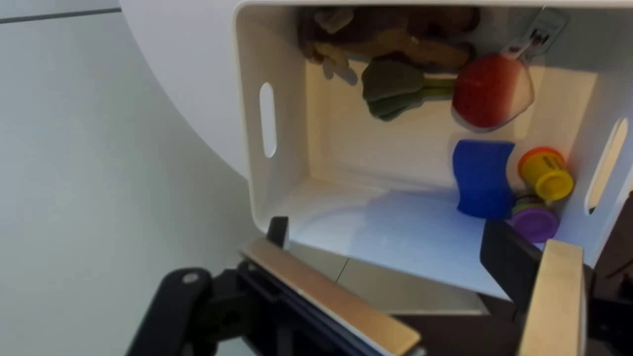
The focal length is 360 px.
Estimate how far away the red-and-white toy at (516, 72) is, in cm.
39.2
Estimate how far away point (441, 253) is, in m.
0.468
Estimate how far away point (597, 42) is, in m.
0.387
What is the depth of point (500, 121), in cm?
40.9
